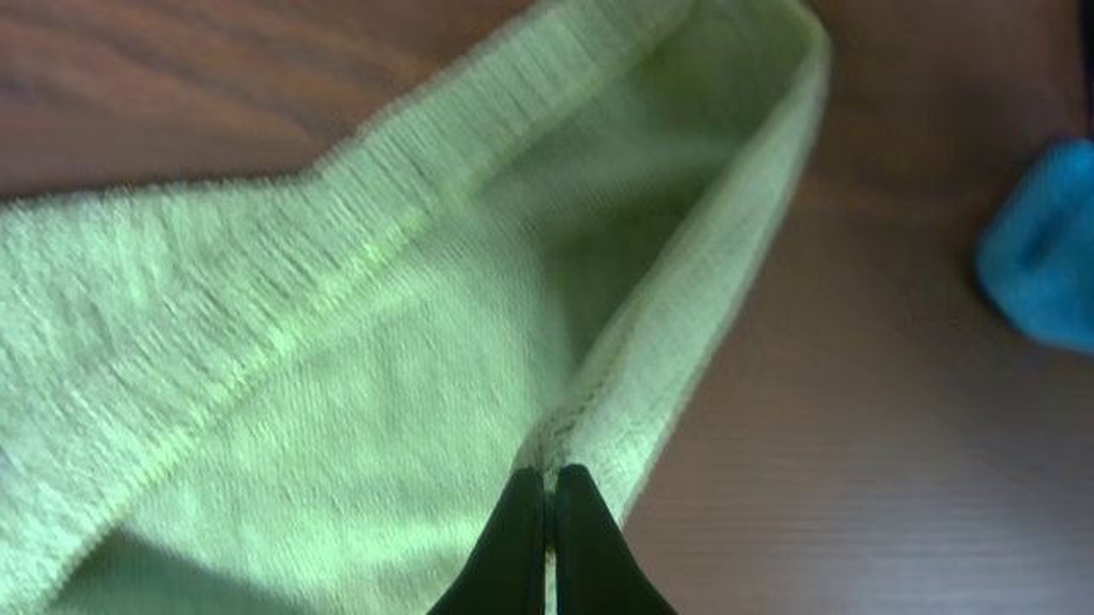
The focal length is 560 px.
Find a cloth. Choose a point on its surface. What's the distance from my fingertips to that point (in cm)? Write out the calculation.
Where the fingertips would meet: pixel (540, 508), depth ~ 9.5 cm
Cloth: pixel (1035, 257), depth ~ 21.9 cm
Forward = object depth - fingertip depth = 21.9 - 9.5 = 12.4 cm
Right of the fingertips ~ 19.7 cm
Down from the fingertips ~ -5.4 cm
Straight-line distance = sqrt(forward**2 + right**2 + down**2) = sqrt(12.4**2 + 19.7**2 + (-5.4)**2) = 23.9 cm
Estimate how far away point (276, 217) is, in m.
0.171
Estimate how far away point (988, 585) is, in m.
0.248
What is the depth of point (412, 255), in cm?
18.2
